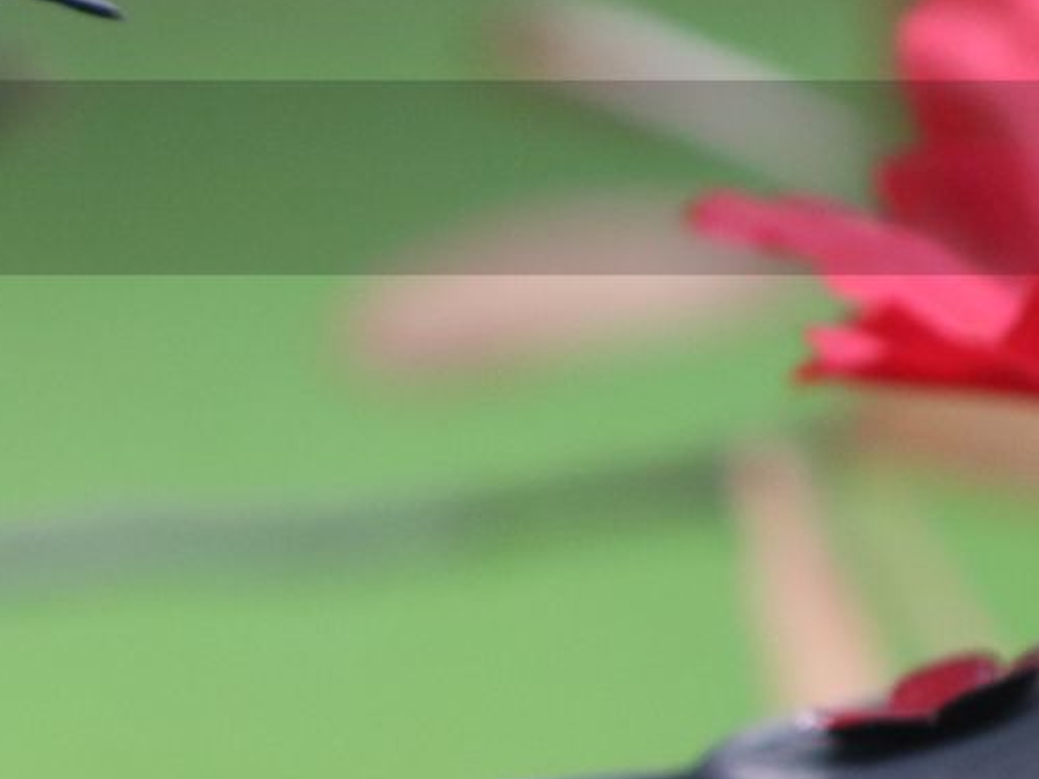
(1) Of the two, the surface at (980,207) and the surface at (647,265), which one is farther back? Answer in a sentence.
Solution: Of the surface at (980,207) and the surface at (647,265), the more distant from the viewpoint is the surface at (647,265).
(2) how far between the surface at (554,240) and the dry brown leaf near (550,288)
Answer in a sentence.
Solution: The distance from the surface at (554,240) to the dry brown leaf near (550,288) is 0.019 metres.
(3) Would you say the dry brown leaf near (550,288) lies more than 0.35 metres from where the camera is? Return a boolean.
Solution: True
